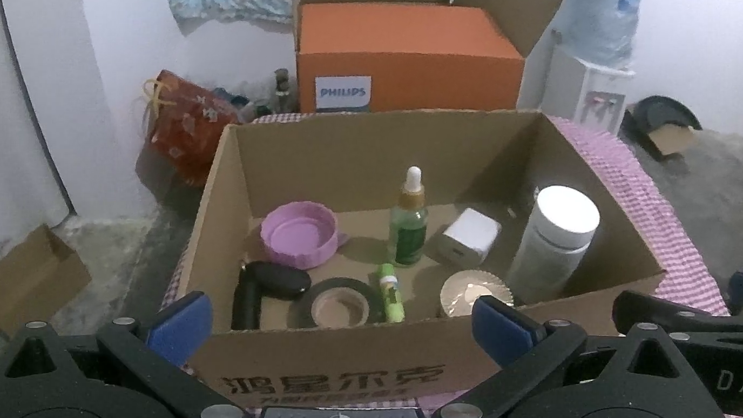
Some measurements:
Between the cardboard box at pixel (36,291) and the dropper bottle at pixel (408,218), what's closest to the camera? dropper bottle
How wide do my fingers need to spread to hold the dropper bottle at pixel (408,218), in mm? 30
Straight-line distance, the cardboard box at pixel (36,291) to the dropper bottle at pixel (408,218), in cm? 95.2
